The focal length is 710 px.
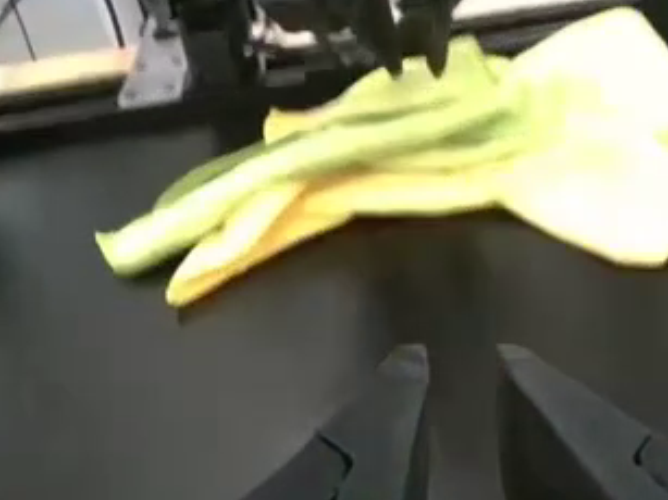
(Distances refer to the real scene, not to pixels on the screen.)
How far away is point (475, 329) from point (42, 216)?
0.311m

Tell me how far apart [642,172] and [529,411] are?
33.9cm

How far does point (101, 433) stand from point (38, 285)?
134 mm

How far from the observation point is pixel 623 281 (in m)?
0.349

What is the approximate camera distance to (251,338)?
0.368m

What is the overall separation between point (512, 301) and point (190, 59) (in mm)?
345

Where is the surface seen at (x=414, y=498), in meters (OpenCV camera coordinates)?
(0.009, 0.027, 0.075)

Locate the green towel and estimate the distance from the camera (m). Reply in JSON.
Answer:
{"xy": [347, 155], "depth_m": 0.417}

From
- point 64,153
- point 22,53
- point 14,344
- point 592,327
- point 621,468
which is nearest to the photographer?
point 621,468

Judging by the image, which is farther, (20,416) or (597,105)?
(597,105)

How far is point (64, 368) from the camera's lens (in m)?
0.374

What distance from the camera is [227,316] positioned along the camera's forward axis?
383mm

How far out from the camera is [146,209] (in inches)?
18.85

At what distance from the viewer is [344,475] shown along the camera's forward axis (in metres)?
0.065

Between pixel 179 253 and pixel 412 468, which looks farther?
pixel 179 253

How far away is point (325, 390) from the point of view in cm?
33.1

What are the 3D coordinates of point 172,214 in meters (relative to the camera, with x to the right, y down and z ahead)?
(-0.092, -0.021, 0.420)

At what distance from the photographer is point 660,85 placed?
1.453ft
